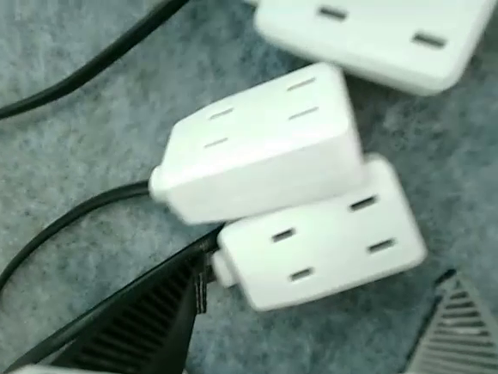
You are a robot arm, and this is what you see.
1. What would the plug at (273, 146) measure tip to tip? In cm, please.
roughly 5.2 centimeters
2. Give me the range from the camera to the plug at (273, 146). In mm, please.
roughly 87 millimeters
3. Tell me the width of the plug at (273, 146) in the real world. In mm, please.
roughly 32 millimeters
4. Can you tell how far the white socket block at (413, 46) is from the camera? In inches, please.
roughly 3.4 inches
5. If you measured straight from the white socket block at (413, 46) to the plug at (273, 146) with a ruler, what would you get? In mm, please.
roughly 37 millimeters
